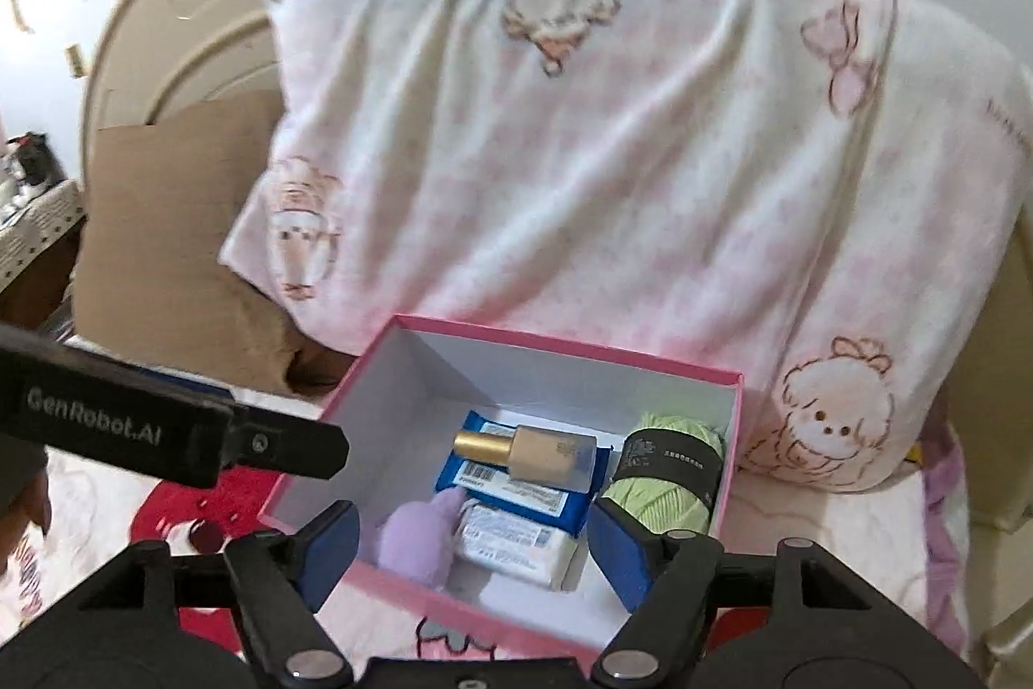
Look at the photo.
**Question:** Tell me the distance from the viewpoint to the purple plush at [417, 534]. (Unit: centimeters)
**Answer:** 37.3 cm

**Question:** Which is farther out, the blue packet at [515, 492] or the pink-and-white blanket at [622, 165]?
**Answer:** the blue packet

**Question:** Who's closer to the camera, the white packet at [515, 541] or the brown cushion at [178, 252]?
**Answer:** the white packet

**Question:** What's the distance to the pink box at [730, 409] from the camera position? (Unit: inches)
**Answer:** 13.5 in

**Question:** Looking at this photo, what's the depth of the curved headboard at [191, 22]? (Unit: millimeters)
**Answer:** 506 mm

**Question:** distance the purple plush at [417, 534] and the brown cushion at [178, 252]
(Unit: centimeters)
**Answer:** 45.5 cm

